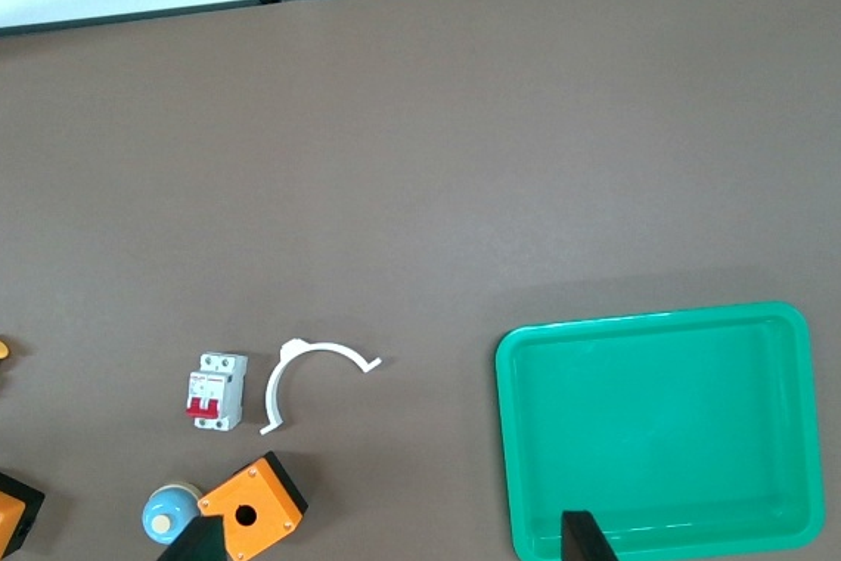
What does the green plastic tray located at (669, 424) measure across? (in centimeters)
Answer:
33.1 centimeters.
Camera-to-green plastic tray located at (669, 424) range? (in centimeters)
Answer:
62.1 centimeters.
